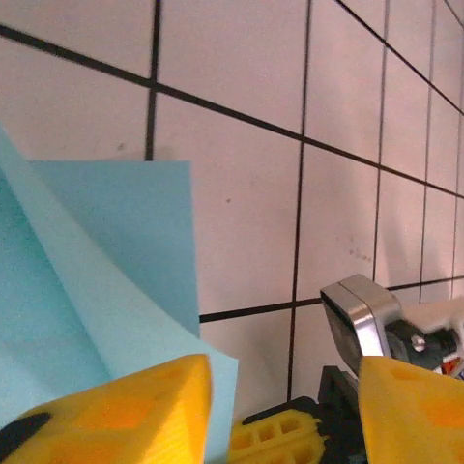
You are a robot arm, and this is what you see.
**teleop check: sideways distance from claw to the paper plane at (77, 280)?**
I'd say 7.4 centimetres to the left.

